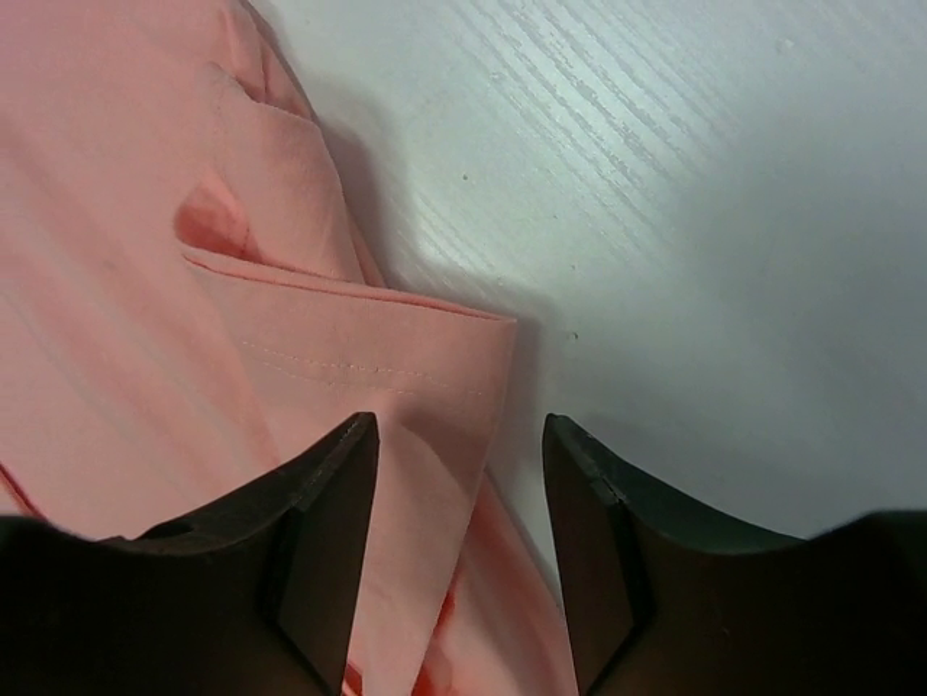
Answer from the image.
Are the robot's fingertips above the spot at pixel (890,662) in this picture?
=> yes
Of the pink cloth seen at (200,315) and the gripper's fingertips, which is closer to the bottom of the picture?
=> the gripper's fingertips
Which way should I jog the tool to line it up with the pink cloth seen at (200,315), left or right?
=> left
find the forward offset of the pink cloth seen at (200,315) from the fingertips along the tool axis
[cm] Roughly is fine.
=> 6 cm
